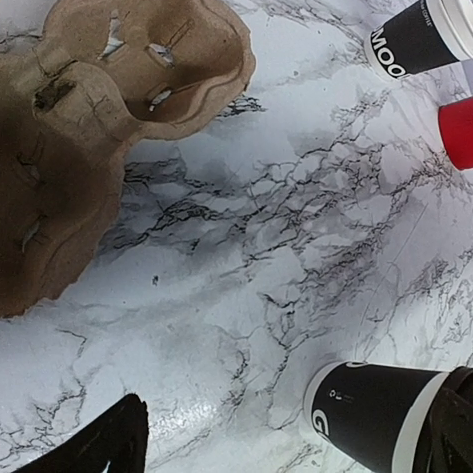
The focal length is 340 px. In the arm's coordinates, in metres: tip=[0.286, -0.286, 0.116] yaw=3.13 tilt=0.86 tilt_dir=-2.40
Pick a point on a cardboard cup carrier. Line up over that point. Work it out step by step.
Cardboard cup carrier: pixel (126, 68)
Spot straight below the gripper: (166, 352)
Gap right in the image ≈ -0.036 m
Gap up in the image ≈ 0.166 m
Image right, in the arm's axes = (cos(yaw), sin(yaw)) = (cos(3.13), sin(3.13)) = (-1.000, 0.012)
Image up, in the arm's axes = (-sin(yaw), cos(yaw)) = (-0.012, -1.000)
Move = gap right × image right + gap up × image up = -0.036 × (-1.000, 0.012) + 0.166 × (-0.012, -1.000) = (0.034, -0.166) m
New position = tip + move = (0.286, -0.286) + (0.034, -0.166) = (0.320, -0.452) m
Length of the move = √(0.034² + (-0.166)²) = 0.169 m
Lined up already (within 0.02 m)? 0.169 ≥ 0.02, so no
